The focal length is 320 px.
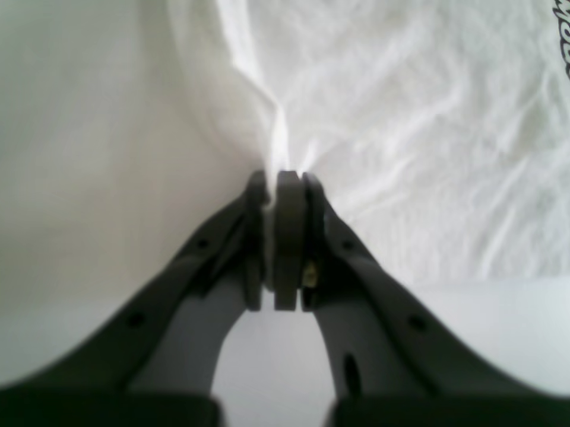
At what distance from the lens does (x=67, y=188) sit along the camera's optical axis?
0.101m

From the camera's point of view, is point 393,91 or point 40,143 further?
point 393,91

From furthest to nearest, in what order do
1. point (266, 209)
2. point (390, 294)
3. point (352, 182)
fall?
point (352, 182)
point (266, 209)
point (390, 294)

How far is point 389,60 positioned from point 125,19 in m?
0.116

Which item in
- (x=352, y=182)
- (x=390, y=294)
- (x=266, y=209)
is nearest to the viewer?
(x=390, y=294)

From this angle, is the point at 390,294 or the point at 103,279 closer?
the point at 390,294

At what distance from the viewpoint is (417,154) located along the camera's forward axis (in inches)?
5.96

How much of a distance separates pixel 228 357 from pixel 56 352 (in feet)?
0.172

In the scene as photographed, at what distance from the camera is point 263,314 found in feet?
0.377

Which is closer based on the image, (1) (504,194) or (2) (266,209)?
(2) (266,209)

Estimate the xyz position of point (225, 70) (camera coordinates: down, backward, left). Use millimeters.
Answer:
(-55, -124, 23)

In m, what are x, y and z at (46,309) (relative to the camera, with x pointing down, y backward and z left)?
(0.029, -0.095, 0.072)

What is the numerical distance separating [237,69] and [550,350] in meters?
0.201

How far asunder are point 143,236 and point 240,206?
1.40 inches

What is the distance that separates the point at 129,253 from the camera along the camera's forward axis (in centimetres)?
10.4

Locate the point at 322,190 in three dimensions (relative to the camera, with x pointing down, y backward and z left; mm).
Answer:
(-7, -101, -11)

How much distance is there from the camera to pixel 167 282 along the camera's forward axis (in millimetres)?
71

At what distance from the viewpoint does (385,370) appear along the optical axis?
2.45 inches

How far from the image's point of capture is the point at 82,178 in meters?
0.103

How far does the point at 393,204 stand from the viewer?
0.463ft

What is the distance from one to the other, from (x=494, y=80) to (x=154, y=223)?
0.190 meters

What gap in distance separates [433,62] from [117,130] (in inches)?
6.01

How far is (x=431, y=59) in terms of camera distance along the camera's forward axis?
6.55 inches
